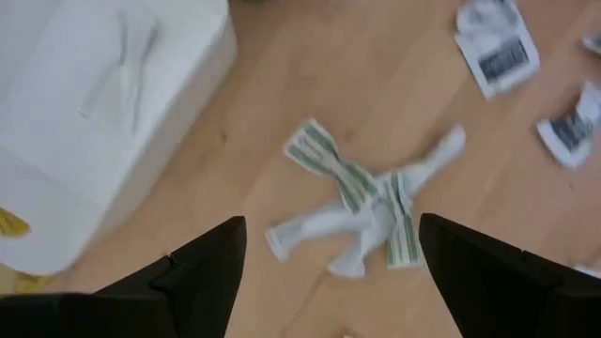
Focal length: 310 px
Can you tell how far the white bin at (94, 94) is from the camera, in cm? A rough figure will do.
~23 cm
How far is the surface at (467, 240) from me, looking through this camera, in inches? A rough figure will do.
~3 in
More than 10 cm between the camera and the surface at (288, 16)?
yep
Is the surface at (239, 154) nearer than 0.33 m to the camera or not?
yep
